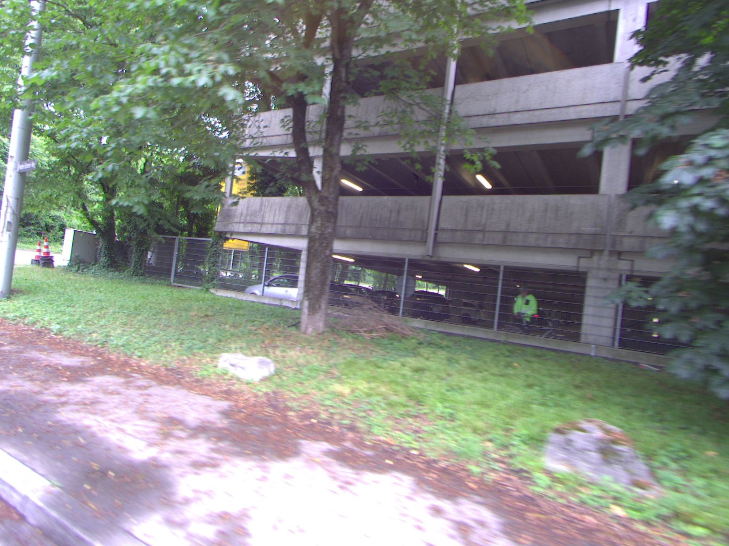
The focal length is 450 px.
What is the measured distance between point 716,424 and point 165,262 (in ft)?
73.0

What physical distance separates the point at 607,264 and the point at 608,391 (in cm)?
477

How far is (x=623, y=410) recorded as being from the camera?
207 inches

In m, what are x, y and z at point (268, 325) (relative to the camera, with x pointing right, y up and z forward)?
(-1.96, -1.02, 9.03)

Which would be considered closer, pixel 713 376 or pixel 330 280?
pixel 713 376

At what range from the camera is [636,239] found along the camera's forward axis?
967 cm

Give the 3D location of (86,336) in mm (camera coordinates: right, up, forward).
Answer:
(-4268, -932, 6693)

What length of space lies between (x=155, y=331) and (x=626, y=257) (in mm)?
9574

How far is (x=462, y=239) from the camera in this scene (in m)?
11.4

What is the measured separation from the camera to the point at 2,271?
8.85 metres

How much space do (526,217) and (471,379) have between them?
19.7 feet

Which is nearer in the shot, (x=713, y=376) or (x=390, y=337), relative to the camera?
(x=713, y=376)

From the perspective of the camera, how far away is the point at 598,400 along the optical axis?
5.55 m

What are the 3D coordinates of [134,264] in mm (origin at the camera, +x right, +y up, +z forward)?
(-9345, 351, 17837)

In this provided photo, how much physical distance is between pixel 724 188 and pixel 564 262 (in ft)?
23.4

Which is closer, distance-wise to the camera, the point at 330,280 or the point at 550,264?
the point at 330,280

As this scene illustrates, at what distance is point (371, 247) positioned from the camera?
12944 mm

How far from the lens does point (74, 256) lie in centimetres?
1779

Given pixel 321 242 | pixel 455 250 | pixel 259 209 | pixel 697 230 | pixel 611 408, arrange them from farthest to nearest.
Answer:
pixel 259 209 > pixel 455 250 > pixel 321 242 > pixel 611 408 > pixel 697 230

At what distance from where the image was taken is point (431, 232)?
11764 mm

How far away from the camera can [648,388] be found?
657 centimetres

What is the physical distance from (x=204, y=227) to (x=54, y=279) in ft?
34.4

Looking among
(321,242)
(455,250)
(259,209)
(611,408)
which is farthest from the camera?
(259,209)
